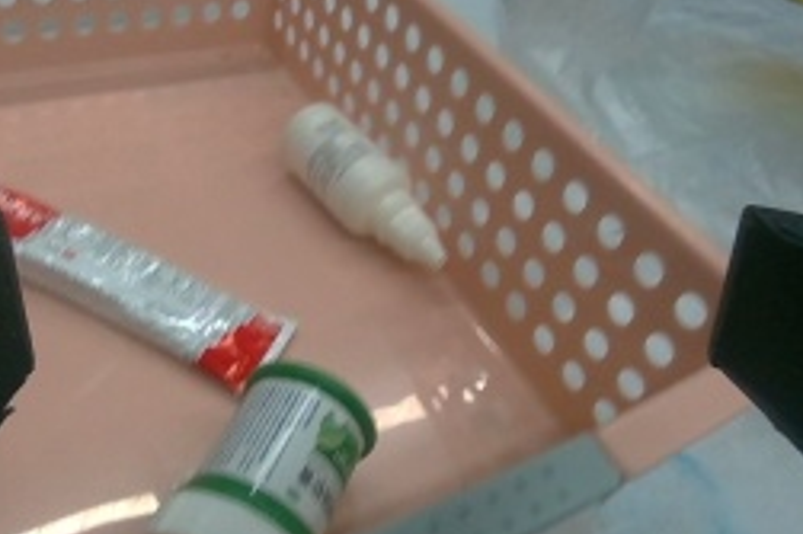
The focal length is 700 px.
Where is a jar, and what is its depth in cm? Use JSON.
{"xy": [276, 468], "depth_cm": 16.2}
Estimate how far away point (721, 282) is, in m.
0.164
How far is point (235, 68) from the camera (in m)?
0.341
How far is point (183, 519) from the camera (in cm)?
15.3
